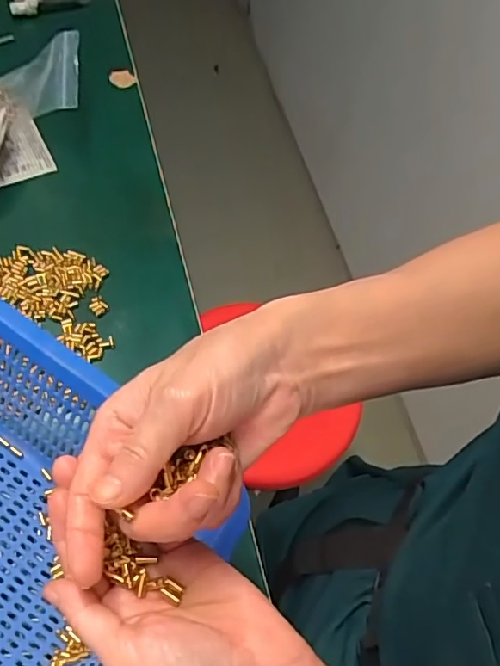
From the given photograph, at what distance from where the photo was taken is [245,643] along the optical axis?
0.650ft

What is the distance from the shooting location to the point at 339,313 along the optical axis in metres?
0.278

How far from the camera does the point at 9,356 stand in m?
0.364

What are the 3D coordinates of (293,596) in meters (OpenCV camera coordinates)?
(0.030, 0.169, 0.339)

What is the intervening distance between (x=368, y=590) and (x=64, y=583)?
0.586ft

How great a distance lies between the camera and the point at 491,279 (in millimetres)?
312

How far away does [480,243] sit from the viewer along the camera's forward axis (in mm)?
330

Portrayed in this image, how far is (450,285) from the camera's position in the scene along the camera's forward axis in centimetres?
30.6

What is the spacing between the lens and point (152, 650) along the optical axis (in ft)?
0.608

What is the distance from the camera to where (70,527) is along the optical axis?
0.672 feet

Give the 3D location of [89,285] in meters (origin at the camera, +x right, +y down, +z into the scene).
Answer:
(-0.168, -0.045, 0.589)

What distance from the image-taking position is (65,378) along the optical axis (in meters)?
0.357

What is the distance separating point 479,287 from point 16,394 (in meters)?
0.283

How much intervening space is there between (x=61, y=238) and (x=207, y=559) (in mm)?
461

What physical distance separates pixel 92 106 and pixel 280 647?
643 millimetres

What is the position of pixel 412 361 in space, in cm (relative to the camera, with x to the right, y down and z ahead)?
(7.3, 1.9, 29.1)
